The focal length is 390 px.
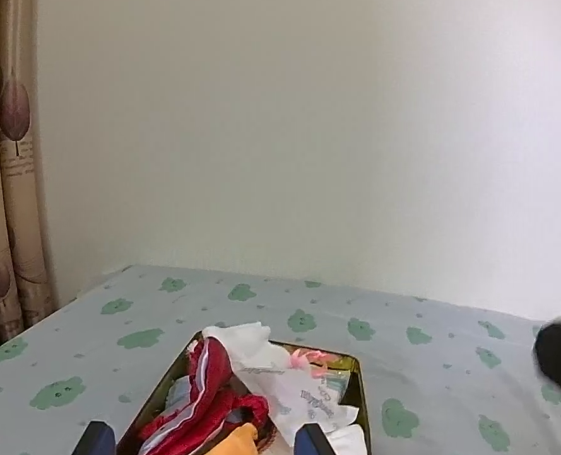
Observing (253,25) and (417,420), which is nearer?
(417,420)

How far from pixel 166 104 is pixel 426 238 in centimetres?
54.6

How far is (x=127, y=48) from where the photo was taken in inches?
27.63

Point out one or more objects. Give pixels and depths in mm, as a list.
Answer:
- table [431, 394]: 410 mm

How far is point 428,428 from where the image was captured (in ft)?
1.144

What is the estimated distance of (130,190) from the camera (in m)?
0.766

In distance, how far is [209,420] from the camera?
22.7cm

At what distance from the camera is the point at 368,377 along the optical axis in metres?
0.438

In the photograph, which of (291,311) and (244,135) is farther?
(244,135)

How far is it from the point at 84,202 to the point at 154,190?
185 mm

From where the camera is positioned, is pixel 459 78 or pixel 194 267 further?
pixel 194 267

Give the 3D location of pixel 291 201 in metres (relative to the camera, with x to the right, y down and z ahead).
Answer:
(0.020, -0.047, 0.712)

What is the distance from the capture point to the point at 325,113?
66.9cm

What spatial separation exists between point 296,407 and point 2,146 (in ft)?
2.701

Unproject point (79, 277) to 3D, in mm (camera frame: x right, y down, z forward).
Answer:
(-481, 106, 837)

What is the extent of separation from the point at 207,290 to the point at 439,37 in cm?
62.7

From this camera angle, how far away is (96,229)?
799 mm

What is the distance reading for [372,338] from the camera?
531 millimetres
